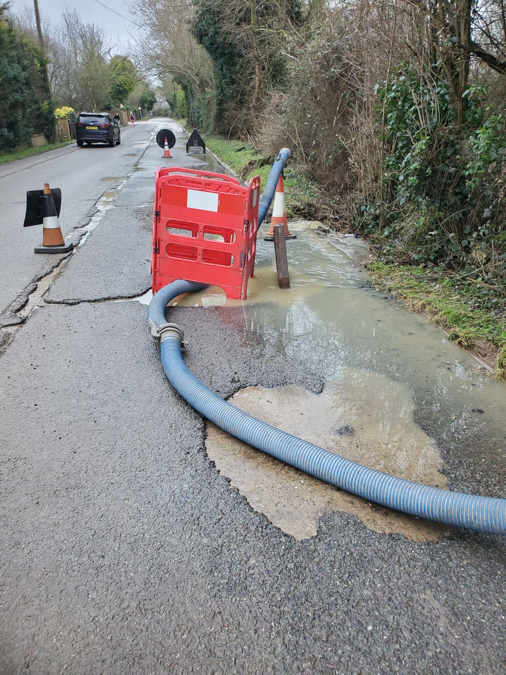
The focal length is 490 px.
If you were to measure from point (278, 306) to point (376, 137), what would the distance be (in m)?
3.38

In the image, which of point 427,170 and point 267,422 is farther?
point 427,170

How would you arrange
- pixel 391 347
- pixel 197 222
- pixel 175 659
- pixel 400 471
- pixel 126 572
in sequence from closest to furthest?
1. pixel 175 659
2. pixel 126 572
3. pixel 400 471
4. pixel 391 347
5. pixel 197 222

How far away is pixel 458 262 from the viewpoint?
18.2ft

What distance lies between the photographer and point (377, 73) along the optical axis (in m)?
6.62

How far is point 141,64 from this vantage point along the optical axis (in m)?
34.2

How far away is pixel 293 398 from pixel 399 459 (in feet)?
2.89

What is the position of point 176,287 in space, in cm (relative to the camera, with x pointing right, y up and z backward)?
(-79, 51, -505)

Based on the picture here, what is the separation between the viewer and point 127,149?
26.1 metres

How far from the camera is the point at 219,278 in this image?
5125mm

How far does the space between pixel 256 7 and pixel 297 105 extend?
10.9 metres

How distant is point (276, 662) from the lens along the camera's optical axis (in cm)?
173

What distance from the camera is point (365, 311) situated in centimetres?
497

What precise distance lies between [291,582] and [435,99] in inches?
211

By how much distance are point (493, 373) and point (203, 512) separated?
2541 mm

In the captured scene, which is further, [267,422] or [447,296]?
[447,296]

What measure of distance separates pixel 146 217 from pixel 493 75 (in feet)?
20.3

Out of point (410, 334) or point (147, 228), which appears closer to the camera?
point (410, 334)

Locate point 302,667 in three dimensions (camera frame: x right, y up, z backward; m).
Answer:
(0.17, -1.14, -1.71)

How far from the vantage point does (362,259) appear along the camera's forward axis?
21.7ft

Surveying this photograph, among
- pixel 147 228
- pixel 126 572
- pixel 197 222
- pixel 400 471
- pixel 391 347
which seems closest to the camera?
pixel 126 572

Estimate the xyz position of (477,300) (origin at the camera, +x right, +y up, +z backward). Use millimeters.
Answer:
(2197, 365, -4812)

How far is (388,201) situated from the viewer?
275 inches
